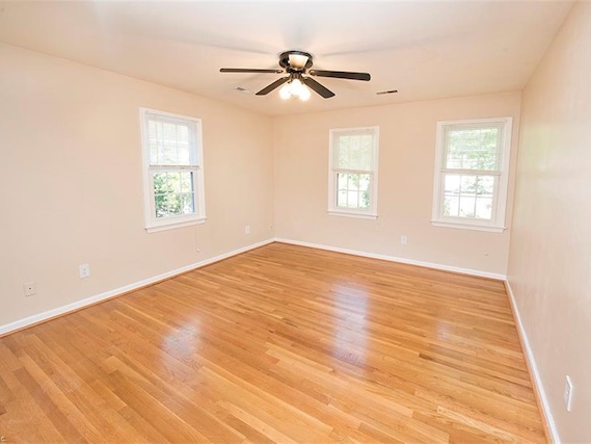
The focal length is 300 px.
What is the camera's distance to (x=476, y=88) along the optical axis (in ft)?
11.6

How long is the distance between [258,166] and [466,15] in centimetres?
385

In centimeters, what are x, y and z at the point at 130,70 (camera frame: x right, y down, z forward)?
(-169, -155, 313)

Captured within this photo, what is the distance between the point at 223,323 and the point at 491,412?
2.08m

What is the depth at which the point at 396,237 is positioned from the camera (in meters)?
4.60

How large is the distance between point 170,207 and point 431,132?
12.0ft

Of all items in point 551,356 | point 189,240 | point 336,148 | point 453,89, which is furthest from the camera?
point 336,148

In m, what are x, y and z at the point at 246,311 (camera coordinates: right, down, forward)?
(-0.48, 0.89, 3.03)

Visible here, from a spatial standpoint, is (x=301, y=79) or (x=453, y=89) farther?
(x=453, y=89)

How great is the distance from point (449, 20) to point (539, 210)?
1.53m

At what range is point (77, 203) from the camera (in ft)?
9.99

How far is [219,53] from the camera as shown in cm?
264

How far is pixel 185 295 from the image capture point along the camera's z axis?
11.2 ft

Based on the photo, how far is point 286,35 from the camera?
2282 mm

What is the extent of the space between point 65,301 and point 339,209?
12.5 ft

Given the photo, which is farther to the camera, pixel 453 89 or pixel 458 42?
pixel 453 89

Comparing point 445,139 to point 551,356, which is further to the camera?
point 445,139

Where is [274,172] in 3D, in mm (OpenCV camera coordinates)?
(-389, -940, 5714)

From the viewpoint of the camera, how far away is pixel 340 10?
1935 millimetres

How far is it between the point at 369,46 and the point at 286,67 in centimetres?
71

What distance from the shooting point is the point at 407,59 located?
8.85ft

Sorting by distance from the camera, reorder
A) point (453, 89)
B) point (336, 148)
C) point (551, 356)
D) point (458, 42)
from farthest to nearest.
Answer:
1. point (336, 148)
2. point (453, 89)
3. point (458, 42)
4. point (551, 356)

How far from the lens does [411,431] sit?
162 centimetres
